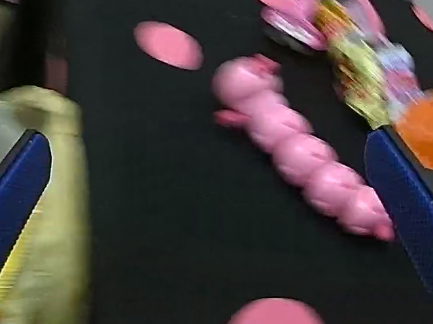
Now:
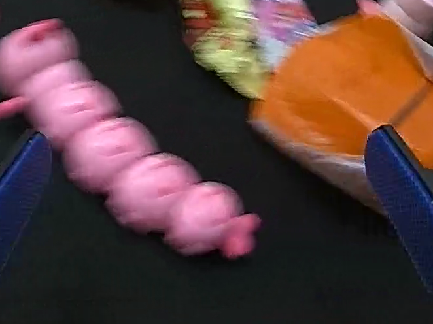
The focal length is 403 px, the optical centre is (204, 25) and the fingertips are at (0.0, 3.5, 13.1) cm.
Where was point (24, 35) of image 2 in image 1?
[242, 64]
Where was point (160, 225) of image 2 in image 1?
[337, 212]
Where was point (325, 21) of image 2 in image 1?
[425, 90]
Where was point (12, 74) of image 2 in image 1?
[235, 92]
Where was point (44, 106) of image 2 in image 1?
[260, 119]
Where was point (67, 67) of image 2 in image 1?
[273, 94]
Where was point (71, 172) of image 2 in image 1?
[279, 168]
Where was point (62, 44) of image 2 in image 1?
[270, 76]
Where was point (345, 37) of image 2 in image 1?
out of view
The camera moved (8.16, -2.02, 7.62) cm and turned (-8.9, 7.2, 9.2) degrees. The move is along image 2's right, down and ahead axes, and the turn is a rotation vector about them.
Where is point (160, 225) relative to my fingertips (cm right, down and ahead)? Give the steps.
Same point in image 1: (337, 212)
Lens distortion: too large to triangulate
Depth ≈ 15.0 cm
Right of the camera ≈ -1.8 cm
Down from the camera ≈ 8.2 cm
Offset = (right, down, depth) - fingertips = (-1.8, 8.2, 15.0) - (0.0, 3.5, 13.1) = (-1.8, 4.7, 1.9) cm
Between the fingers? no
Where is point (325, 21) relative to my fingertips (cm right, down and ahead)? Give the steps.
Same point in image 1: (425, 90)
Lens distortion: too large to triangulate
Depth ≈ 33.2 cm
Right of the camera ≈ 10.2 cm
Down from the camera ≈ -0.3 cm
Offset = (right, down, depth) - fingertips = (10.2, -0.3, 33.2) - (0.0, 3.5, 13.1) = (10.2, -3.8, 20.1) cm
Between the fingers? no
